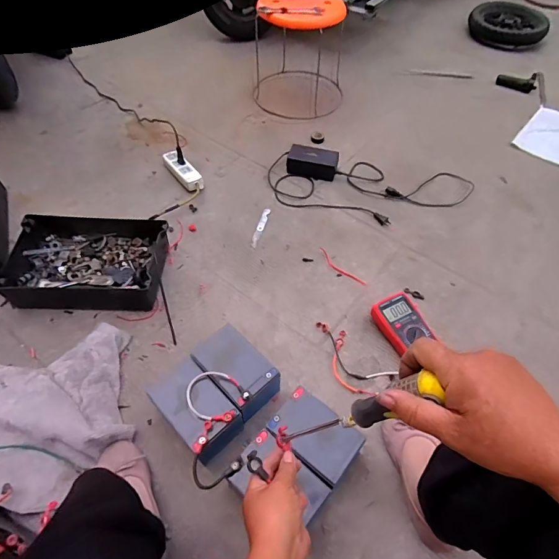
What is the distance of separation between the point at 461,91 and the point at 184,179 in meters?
1.232

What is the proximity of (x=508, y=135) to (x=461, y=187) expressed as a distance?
38.8 cm

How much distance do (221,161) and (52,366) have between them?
75.5 cm

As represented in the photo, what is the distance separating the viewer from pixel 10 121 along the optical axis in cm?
134.1

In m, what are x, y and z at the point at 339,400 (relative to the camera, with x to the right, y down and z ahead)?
(0.124, 0.249, 0.767)

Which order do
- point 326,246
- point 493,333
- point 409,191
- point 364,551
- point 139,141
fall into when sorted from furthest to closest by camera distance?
1. point 139,141
2. point 409,191
3. point 326,246
4. point 493,333
5. point 364,551

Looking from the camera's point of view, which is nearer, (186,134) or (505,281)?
(505,281)

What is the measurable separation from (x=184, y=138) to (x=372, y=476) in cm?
114.3

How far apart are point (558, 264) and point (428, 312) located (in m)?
0.362

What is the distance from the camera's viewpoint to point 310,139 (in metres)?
1.294

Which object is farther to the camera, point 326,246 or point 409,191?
point 409,191

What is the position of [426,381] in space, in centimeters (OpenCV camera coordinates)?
(11.4, 8.0, 28.9)

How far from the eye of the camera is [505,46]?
176.5 centimetres

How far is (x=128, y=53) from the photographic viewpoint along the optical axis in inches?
64.04

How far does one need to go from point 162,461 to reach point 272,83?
1255mm

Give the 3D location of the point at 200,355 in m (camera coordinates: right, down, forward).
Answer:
(-0.147, 0.143, 0.719)

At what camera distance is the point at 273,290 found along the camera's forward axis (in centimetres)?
92.8

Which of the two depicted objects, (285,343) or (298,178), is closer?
(285,343)

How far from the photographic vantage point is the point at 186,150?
124.8 centimetres

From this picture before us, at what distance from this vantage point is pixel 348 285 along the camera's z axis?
3.021 feet

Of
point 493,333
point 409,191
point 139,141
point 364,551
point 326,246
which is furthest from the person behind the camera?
point 139,141

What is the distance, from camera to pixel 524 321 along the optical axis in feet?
2.834

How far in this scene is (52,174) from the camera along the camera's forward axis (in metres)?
1.198
